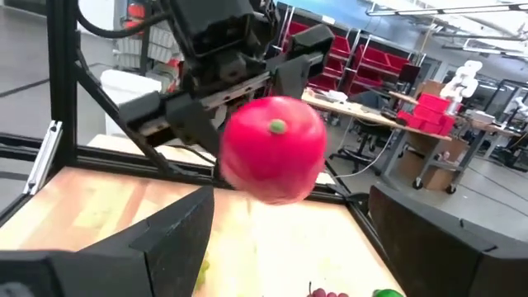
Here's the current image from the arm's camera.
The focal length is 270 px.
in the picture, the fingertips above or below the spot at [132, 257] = Above.
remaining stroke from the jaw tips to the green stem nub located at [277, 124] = 0.7in.
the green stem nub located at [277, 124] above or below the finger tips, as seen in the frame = Above.
